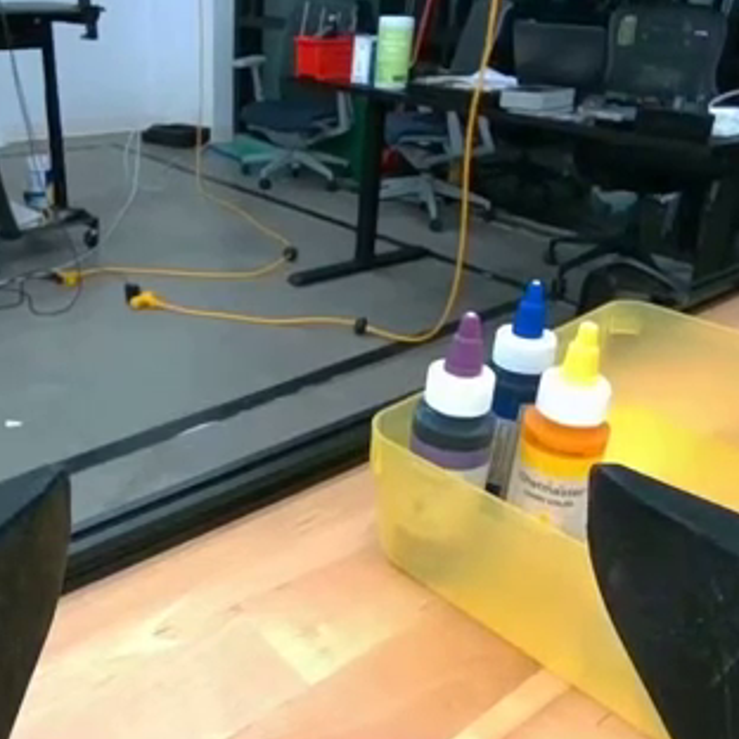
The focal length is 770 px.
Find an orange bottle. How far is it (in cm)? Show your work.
Position in the image: (564, 434)
Endpoints: (524, 416), (607, 436)
Size in pixels = √((607 - 524)² + (436 - 416)²) = 85 px
Actual size ≈ 3.2 cm
Distance = focal length · actual size / size in pixels = 770 · 3.2 / 85 = 29.0 cm
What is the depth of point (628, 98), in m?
2.103
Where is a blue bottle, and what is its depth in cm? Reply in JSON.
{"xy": [527, 342], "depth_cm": 34.5}
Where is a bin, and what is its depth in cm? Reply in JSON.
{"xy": [721, 394], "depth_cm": 45.3}
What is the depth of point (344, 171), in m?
3.963
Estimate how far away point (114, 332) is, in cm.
252.8
